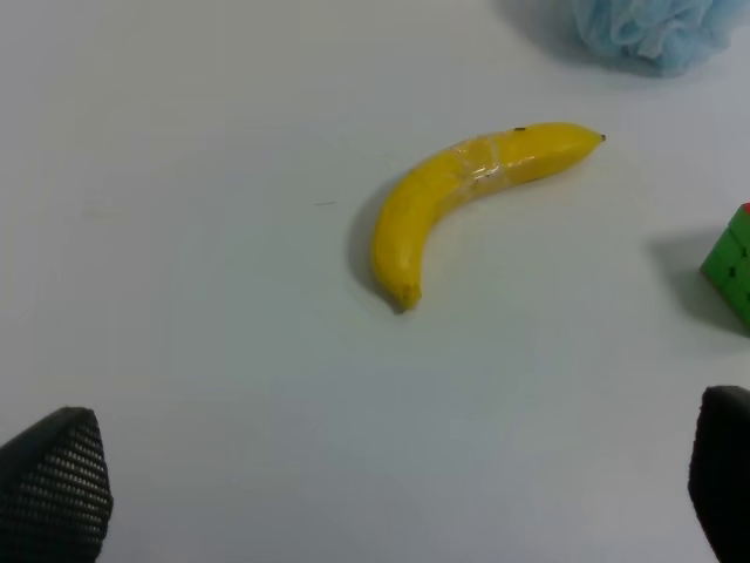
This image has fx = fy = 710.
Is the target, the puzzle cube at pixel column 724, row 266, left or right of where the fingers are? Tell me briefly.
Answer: Should be right.
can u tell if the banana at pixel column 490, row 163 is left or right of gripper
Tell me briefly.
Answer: Easy: right.
